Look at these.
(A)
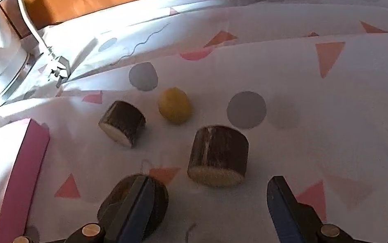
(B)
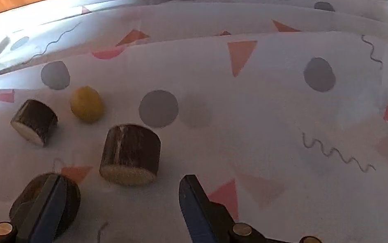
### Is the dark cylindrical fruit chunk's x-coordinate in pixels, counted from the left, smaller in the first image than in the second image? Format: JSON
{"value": "no"}

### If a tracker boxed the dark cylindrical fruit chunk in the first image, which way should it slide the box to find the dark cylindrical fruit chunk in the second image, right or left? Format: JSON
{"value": "left"}

